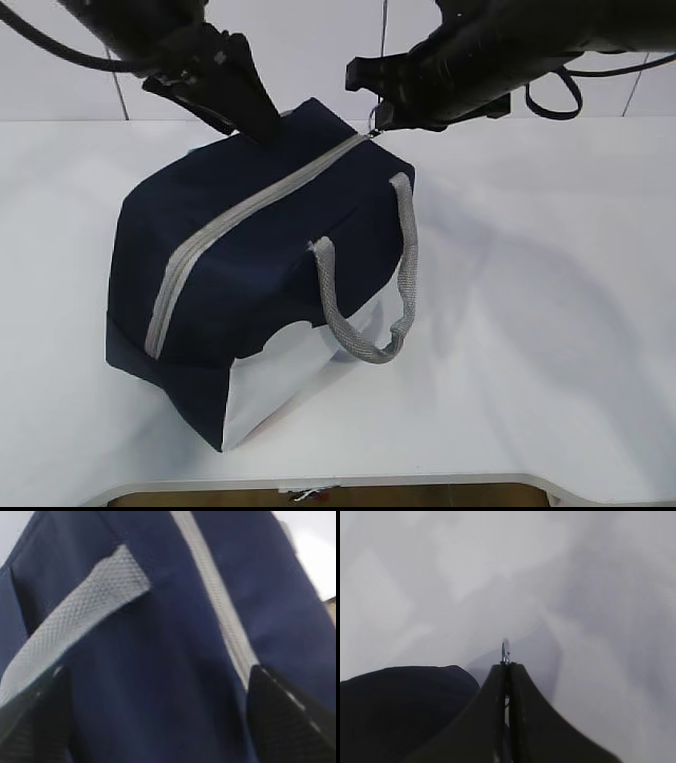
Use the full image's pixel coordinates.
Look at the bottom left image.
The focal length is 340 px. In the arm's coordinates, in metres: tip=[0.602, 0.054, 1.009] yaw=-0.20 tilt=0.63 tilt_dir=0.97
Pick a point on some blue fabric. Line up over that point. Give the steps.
Blue fabric: pixel (160, 653)
Spot straight below the gripper: (161, 701)
Error right in the image ≈ -0.002 m
Error up in the image ≈ 0.016 m
Image right, in the arm's axes = (cos(yaw), sin(yaw)) = (cos(-0.20), sin(-0.20)) = (0.980, -0.199)
Image up, in the arm's axes = (-sin(yaw), cos(yaw)) = (0.199, 0.980)
Move = error right × image right + error up × image up = -0.002 × (0.980, -0.199) + 0.016 × (0.199, 0.980) = (0.001, 0.016) m
Target = tip + move = (0.602, 0.054) + (0.001, 0.016) = (0.603, 0.070) m
Length of the move = √(0.001² + 0.016²) = 0.016 m
Lined up to begin with (within 0.02 m)? 0.016 < 0.02, so yes
